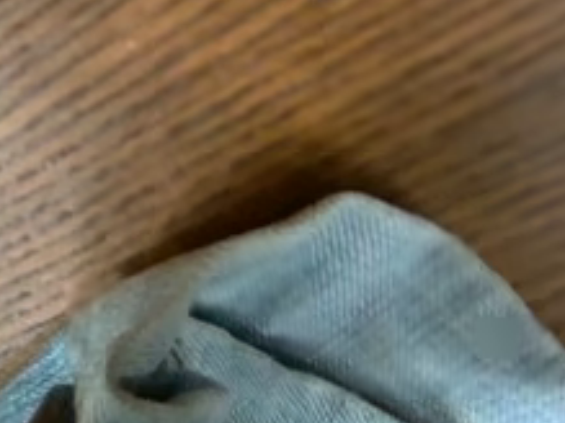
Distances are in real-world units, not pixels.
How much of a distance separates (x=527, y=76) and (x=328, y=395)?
41 millimetres

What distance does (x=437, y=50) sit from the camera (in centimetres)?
8.8

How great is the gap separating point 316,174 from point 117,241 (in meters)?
0.024

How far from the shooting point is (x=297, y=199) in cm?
9.5

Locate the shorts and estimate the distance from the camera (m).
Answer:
(357,354), 0.099 m

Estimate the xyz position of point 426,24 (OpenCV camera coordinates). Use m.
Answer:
(0.014, -0.019, 0.087)

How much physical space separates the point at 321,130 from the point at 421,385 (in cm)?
3.2

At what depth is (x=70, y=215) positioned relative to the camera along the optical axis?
0.096 metres

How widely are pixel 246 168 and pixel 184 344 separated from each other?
21 millimetres

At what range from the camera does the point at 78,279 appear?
0.328 feet

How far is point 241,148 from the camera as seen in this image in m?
0.092

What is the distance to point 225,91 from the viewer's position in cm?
9.0

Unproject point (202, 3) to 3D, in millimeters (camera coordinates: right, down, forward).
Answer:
(-8, -22, 85)

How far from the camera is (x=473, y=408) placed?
0.102 meters

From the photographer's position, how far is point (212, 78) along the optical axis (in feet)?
0.291
